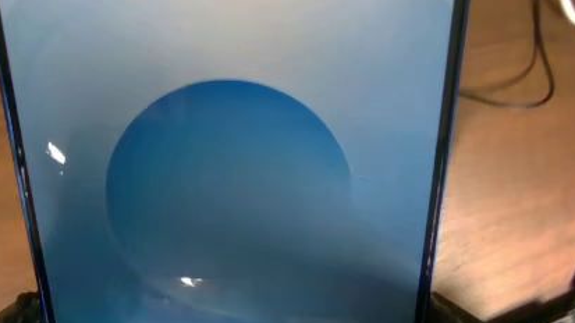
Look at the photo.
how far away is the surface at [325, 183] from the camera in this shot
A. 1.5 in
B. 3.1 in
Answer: B.
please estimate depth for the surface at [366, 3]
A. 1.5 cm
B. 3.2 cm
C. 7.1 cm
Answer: C.
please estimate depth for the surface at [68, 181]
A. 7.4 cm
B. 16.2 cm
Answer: A.
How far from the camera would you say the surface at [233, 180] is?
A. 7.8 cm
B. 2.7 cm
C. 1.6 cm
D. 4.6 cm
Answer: A.
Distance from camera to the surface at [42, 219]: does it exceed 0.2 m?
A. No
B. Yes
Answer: A.
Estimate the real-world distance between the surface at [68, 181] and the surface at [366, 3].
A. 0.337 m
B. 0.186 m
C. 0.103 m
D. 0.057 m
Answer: D.
